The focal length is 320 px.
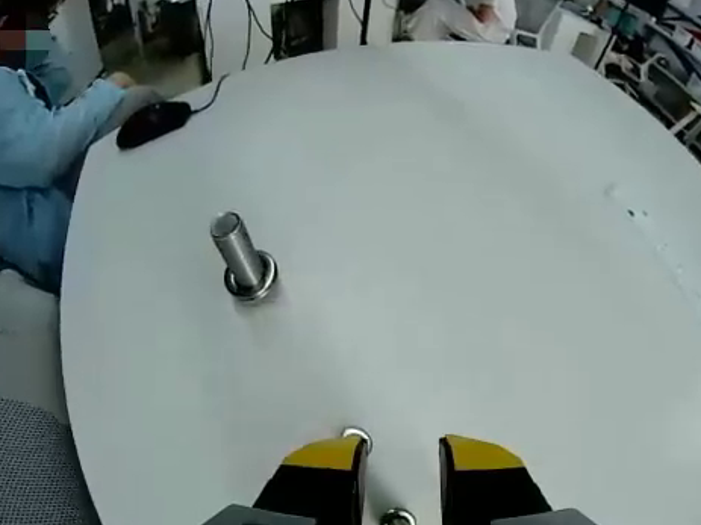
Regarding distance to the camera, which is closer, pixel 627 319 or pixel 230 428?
pixel 230 428

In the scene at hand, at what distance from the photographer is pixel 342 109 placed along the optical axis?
0.337 metres

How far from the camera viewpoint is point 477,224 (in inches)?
9.51

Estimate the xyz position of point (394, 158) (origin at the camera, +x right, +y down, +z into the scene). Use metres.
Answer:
(0.039, -0.098, 0.286)

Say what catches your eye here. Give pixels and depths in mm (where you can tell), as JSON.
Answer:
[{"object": "tall metal threaded stud", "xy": [243, 256], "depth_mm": 171}, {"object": "black mouse", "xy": [150, 123], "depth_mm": 319}, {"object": "white table", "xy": [489, 239], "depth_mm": 233}, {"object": "small washer", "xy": [356, 431]}]

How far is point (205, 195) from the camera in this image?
0.263 metres

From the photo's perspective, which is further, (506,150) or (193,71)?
(193,71)

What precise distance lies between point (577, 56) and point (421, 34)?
2.060 meters

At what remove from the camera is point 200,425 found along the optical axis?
0.523 feet

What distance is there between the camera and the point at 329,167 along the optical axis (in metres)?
0.278

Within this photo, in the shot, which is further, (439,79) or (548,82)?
(548,82)

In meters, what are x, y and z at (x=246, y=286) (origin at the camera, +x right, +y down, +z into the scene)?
(-0.066, 0.014, 0.193)

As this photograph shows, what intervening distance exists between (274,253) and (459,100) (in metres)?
0.312

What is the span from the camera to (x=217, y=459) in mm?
149

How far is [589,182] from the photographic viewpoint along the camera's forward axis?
11.31 inches

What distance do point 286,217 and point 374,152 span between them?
0.357 feet

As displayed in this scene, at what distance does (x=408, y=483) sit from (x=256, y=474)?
85 mm

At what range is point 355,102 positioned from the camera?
34.8 cm
